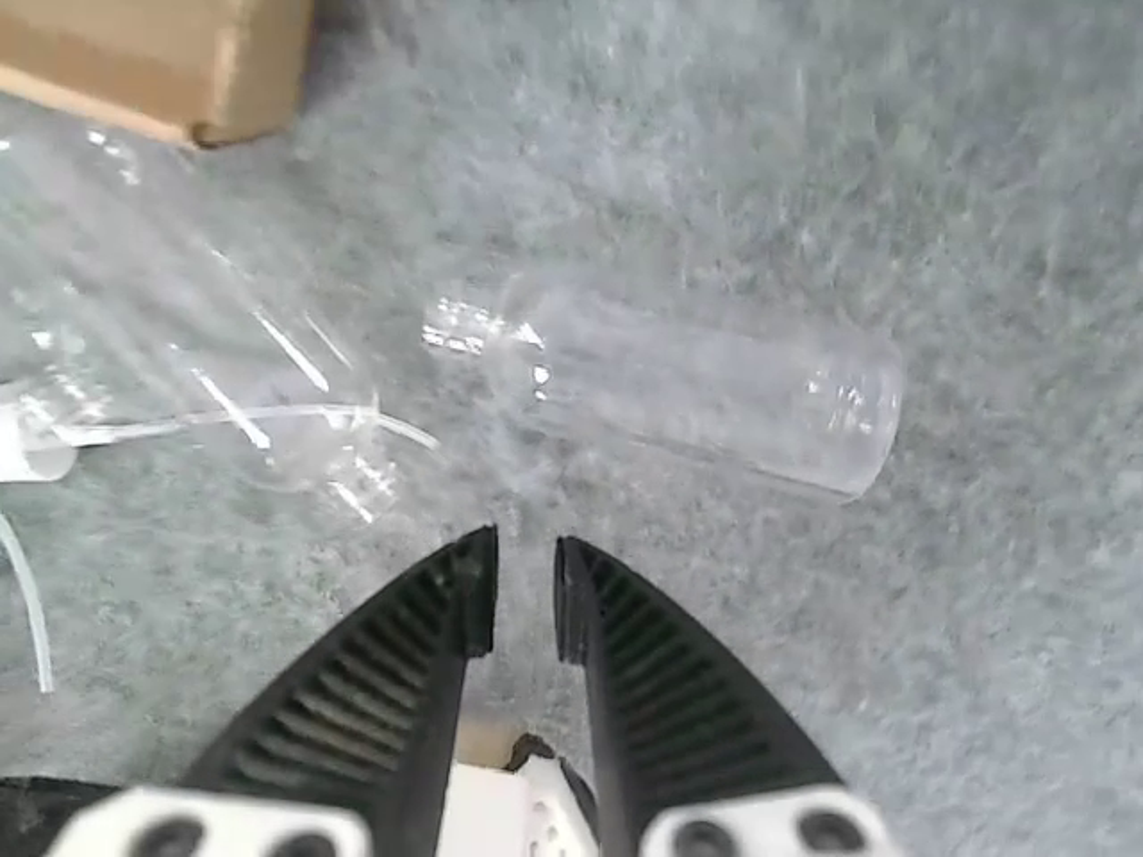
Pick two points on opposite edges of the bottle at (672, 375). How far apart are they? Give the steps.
Physical size ≈ 13.4 cm
Edges: (426, 320), (895, 425)
Apparent size = sqrt((895 - 426)^2 + (425 - 320)^2) = 481 px
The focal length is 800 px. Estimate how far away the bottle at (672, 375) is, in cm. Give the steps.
Distance = focal length * physical size / apparent size = 800 * 13.4 / 481 = 22.3 cm
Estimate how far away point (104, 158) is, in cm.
20.5
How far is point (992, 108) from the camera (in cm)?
19.6
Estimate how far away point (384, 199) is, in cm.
20.8
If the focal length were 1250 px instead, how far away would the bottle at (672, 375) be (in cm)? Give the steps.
Distance = focal length * physical size / apparent size = 1250 * 13.4 / 481 = 34.8 cm
